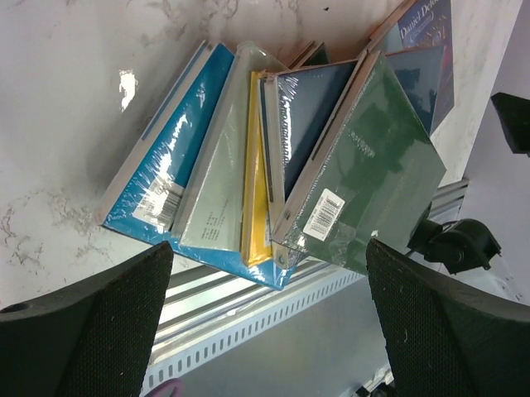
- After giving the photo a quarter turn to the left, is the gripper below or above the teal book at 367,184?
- Below
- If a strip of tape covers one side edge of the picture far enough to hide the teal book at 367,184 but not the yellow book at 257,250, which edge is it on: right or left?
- Right
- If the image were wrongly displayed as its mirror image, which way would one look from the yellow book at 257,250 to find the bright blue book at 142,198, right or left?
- Right
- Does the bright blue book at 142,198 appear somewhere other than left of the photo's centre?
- No
